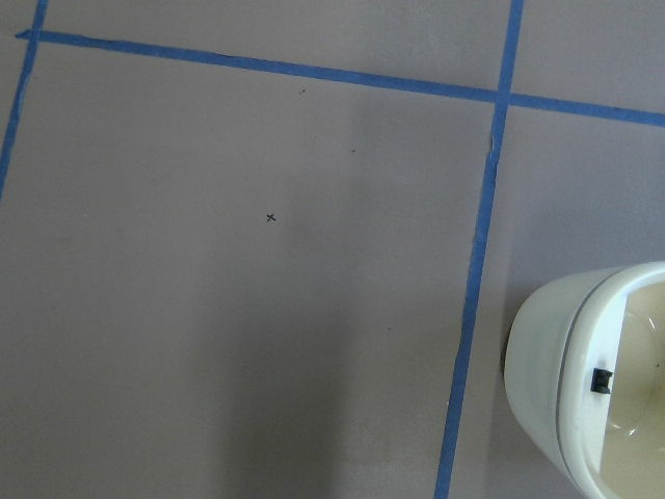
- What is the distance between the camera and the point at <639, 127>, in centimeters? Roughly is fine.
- about 38 cm
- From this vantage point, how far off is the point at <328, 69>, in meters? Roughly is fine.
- about 0.40 m
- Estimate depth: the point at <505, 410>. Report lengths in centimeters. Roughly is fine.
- about 36 cm
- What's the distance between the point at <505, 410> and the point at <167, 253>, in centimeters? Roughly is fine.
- about 29 cm
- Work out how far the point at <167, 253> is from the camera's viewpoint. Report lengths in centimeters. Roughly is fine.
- about 39 cm
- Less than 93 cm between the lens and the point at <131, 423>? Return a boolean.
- true
